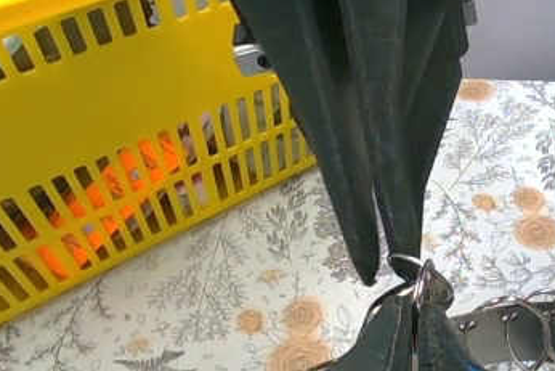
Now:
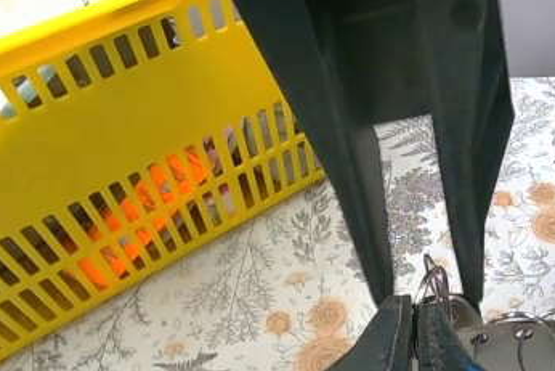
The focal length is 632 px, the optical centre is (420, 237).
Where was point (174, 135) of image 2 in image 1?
[147, 119]
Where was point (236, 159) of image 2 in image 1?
[212, 148]
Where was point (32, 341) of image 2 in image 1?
out of view
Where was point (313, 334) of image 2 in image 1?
[286, 335]
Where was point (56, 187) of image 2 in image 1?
[17, 168]
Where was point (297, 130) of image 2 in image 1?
[277, 120]
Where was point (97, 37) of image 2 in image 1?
[68, 9]
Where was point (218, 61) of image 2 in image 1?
[199, 44]
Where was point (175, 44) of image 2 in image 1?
[153, 23]
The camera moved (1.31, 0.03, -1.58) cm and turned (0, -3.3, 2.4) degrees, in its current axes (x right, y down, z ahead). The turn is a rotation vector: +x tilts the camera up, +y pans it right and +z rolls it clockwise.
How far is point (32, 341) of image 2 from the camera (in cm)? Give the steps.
Match in image 1: out of view, so can't triangulate
Depth ≈ 48.4 cm
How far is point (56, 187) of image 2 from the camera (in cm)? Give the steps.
Match in image 1: (17, 168)
Lens distortion: too large to triangulate
Depth ≈ 42.1 cm
